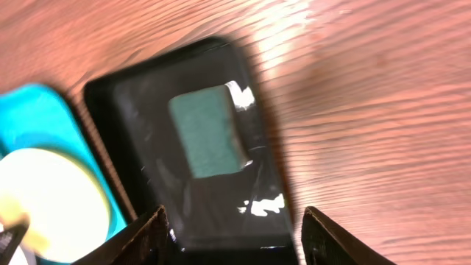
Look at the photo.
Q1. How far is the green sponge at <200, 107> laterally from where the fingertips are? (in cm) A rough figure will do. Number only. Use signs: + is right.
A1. -3

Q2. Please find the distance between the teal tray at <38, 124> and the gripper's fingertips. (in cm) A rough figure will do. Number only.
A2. 37

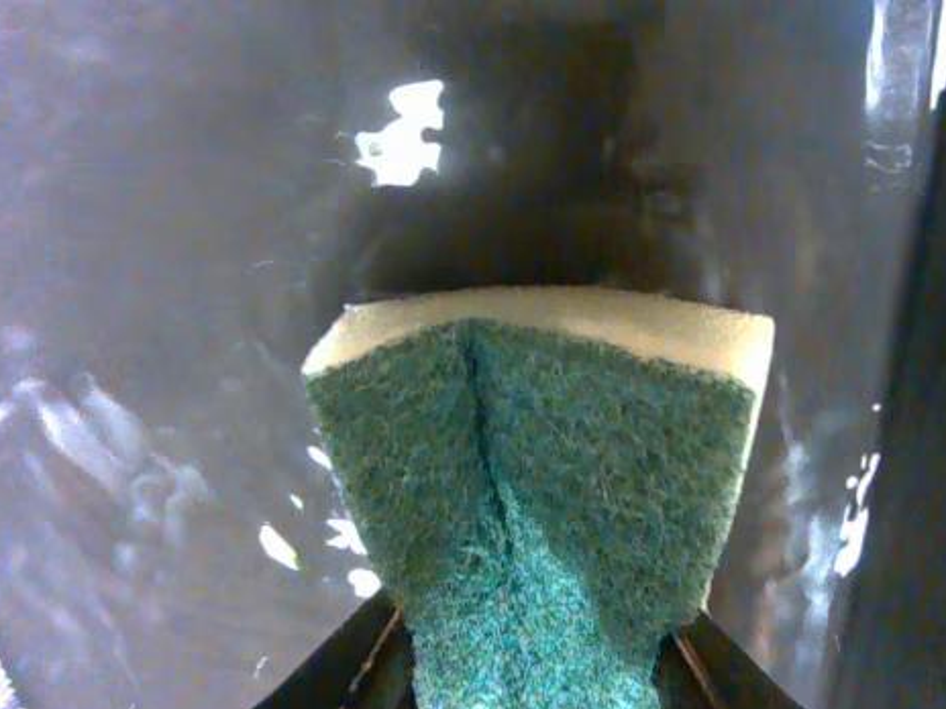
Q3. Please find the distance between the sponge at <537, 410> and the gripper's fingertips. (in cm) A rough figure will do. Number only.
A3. 4

